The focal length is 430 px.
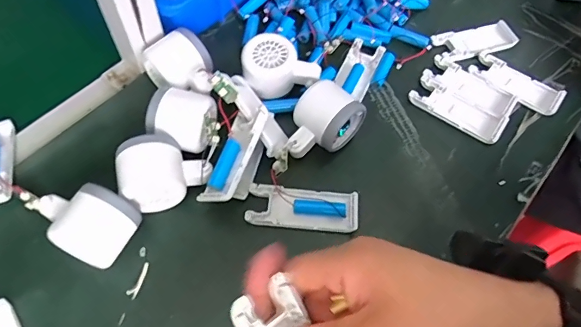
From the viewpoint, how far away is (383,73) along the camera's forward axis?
0.51 metres

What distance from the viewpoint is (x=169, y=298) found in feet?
1.25

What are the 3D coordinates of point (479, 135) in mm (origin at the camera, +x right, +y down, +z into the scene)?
(205, -31, 467)

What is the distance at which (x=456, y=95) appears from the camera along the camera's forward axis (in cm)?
49.6

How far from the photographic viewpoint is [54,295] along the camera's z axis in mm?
373

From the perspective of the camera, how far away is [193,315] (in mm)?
378

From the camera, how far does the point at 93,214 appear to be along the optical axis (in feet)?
1.18

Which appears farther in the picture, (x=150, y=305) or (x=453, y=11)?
(x=453, y=11)

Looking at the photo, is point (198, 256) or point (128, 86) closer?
point (198, 256)

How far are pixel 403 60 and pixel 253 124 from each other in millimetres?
223

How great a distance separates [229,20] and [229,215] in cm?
26.0

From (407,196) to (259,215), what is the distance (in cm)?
15.3

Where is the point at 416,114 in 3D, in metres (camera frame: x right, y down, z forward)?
(0.142, -0.055, 0.486)

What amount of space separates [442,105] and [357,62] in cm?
11.0

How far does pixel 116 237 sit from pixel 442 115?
0.36 metres

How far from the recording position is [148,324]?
36.9 centimetres

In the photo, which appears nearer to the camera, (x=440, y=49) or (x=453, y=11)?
(x=440, y=49)

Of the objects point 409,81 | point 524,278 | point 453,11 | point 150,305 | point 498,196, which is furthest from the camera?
point 453,11

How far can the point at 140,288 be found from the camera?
37.9 cm

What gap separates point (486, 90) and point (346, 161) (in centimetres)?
19.4

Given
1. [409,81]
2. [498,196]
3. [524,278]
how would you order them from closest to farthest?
[524,278] → [498,196] → [409,81]

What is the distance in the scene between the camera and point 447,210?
42.6 cm

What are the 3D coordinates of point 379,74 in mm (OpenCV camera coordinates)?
(105, -105, 506)
